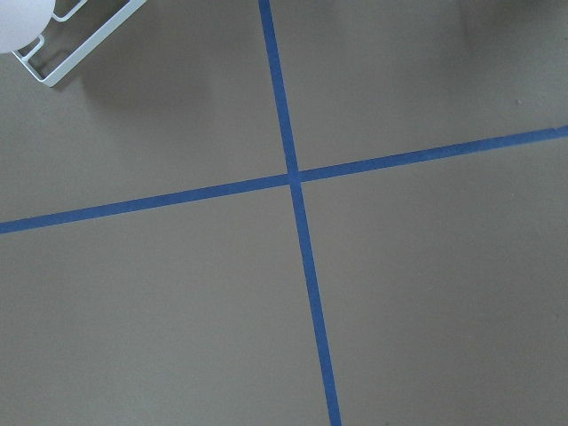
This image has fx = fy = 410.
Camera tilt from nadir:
2 degrees
